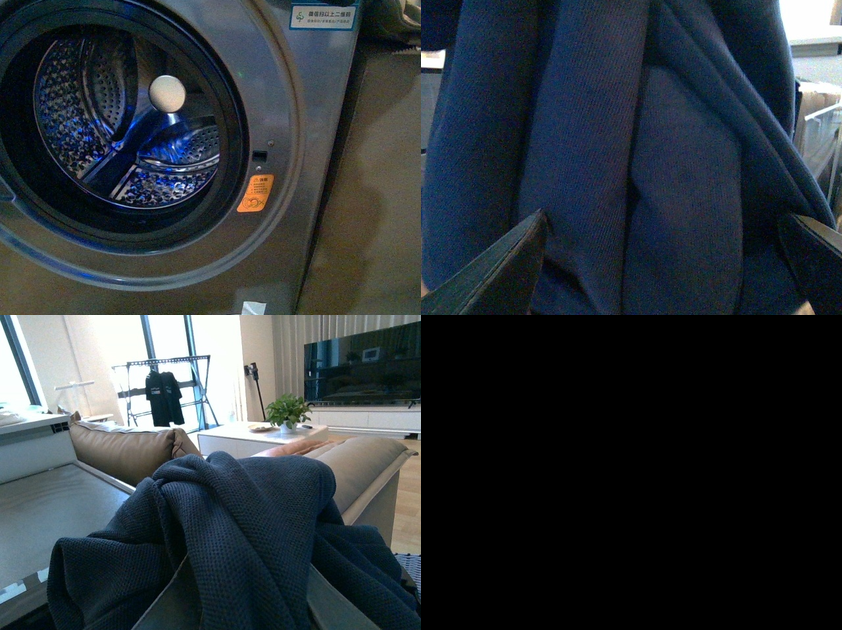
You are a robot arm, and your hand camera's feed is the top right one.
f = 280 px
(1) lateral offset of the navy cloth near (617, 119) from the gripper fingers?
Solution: 1.2 centimetres to the left.
